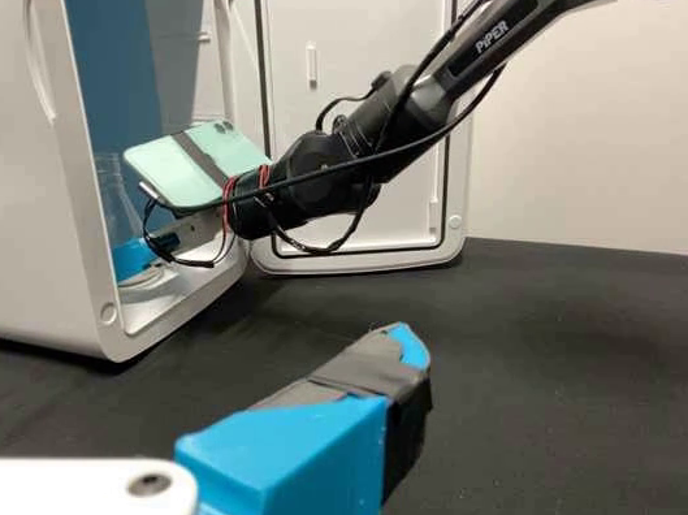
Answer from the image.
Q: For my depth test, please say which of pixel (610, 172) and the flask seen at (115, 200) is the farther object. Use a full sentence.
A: Ranking pixel (610, 172) and the flask seen at (115, 200) by depth, the farther comes out as pixel (610, 172).
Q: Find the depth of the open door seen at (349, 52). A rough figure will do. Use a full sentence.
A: The camera sees the open door seen at (349, 52) at a depth of 65 centimeters.
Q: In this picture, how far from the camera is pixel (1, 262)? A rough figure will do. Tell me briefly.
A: The distance from the camera to pixel (1, 262) is 49 centimeters.
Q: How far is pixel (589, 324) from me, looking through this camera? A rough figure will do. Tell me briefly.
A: The camera is separated from pixel (589, 324) by 59 centimeters.
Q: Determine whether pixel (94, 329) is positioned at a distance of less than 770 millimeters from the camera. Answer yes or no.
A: Yes
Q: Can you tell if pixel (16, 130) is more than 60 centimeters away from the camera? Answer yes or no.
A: No
